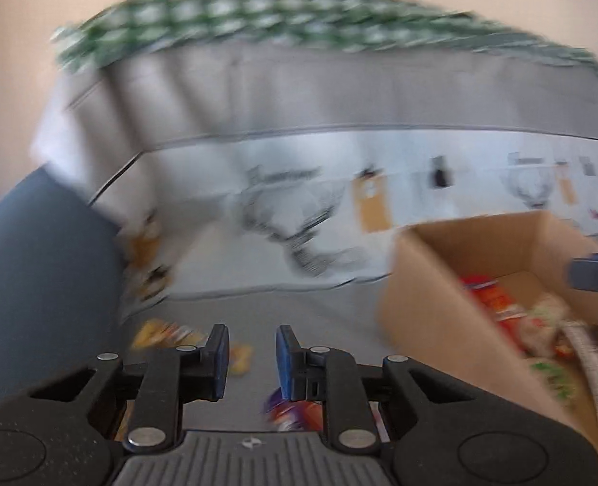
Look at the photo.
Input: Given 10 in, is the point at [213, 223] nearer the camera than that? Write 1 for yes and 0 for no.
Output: 0
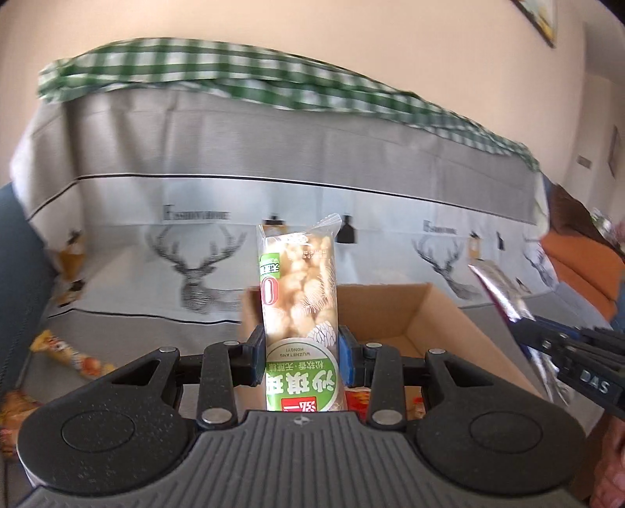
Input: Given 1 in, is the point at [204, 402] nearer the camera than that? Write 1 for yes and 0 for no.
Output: 0
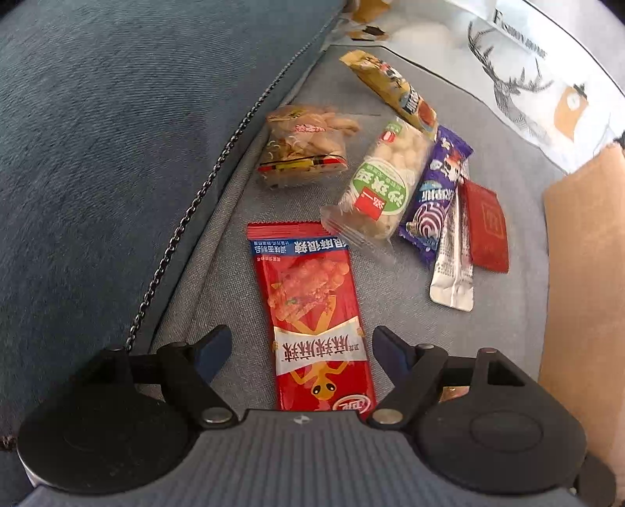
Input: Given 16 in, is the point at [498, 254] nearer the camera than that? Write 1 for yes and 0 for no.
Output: 1
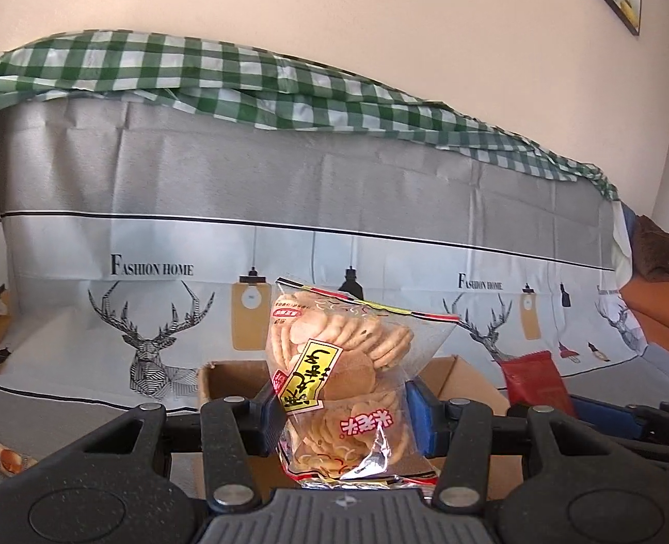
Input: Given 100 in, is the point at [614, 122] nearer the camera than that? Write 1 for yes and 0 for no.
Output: 1
